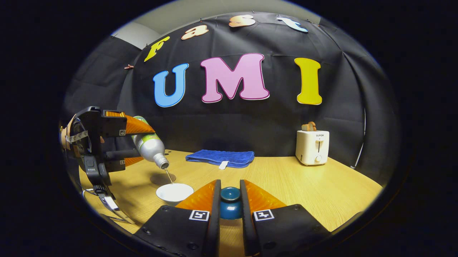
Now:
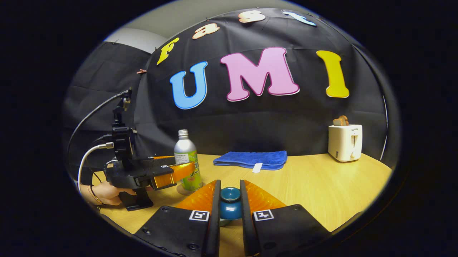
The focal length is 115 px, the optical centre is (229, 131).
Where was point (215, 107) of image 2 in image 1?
[190, 107]
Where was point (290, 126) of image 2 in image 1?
[257, 128]
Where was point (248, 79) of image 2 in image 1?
[222, 83]
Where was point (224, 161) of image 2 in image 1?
[195, 158]
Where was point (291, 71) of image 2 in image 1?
[264, 78]
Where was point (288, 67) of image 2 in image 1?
[262, 73]
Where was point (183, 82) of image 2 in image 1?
[165, 81]
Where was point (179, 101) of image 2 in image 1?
[158, 99]
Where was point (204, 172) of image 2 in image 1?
[175, 167]
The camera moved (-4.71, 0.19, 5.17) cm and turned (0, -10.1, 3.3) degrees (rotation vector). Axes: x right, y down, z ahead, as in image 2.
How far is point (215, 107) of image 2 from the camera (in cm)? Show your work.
Match in image 1: (190, 107)
Lens distortion: too large to triangulate
Depth by eye ≈ 66.2 cm
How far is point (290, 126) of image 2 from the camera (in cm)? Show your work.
Match in image 1: (257, 128)
Lens distortion: too large to triangulate
Depth by eye ≈ 52.2 cm
